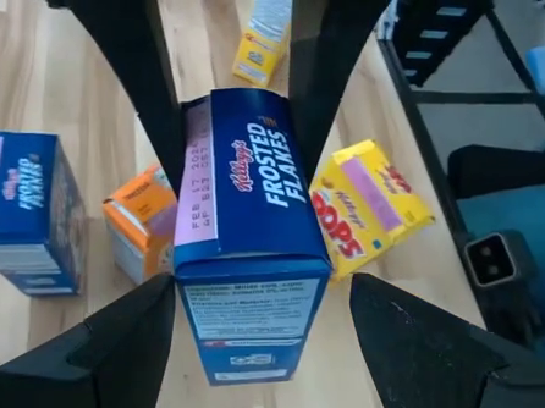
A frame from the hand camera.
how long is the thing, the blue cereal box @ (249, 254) 117 mm
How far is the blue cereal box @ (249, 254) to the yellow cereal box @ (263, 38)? 353 mm
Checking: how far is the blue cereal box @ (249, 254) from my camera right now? 103 mm
